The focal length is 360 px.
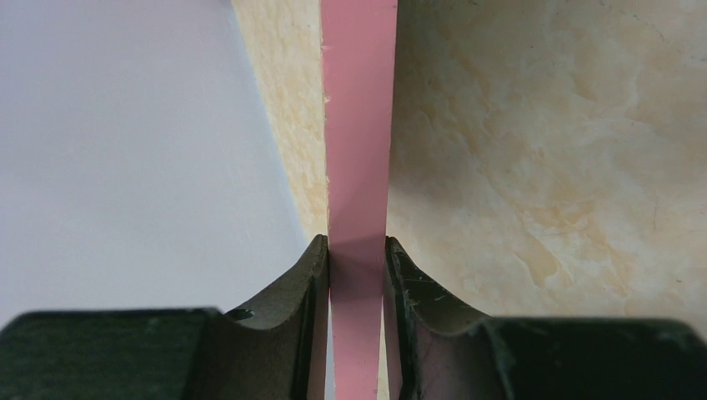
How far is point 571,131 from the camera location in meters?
0.218

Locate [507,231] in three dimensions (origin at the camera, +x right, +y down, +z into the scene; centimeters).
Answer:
(11.4, 2.4, 27.8)

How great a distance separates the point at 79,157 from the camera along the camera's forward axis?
54.7 cm

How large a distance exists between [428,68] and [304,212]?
0.386 m

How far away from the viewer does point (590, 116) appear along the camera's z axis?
0.206 metres

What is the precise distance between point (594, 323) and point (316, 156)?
1.674 ft

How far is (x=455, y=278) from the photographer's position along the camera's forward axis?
343 mm

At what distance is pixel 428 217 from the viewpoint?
352 millimetres

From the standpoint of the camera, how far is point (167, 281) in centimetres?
58.0

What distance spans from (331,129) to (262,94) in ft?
1.955

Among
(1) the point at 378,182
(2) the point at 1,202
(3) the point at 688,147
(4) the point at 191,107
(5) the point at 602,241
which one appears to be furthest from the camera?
(4) the point at 191,107

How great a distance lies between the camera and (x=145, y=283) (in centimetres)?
56.5

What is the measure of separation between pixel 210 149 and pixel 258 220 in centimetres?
15.2

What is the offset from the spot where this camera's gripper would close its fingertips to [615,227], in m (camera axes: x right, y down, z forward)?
(0.152, -0.003, 0.062)

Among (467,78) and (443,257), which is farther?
(443,257)

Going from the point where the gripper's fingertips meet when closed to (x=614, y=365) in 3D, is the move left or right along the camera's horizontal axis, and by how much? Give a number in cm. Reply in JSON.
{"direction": "right", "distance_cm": 2.2}

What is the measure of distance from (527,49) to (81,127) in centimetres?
63.0

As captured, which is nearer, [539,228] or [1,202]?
[539,228]

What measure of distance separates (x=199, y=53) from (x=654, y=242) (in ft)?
2.307

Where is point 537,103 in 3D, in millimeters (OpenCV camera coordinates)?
(115, -62, 231)

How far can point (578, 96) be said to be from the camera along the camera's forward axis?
209 millimetres

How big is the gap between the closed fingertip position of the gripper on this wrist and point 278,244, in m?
0.544

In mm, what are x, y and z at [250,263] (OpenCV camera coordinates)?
(-194, 114, 641)

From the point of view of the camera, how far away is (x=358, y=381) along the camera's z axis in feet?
0.500

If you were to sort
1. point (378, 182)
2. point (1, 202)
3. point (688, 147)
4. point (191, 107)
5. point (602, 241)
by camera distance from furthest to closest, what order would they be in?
point (191, 107) → point (1, 202) → point (602, 241) → point (688, 147) → point (378, 182)

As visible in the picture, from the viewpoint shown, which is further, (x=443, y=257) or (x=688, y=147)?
(x=443, y=257)

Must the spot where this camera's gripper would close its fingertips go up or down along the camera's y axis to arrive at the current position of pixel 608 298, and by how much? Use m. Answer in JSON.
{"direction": "down", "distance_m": 0.043}
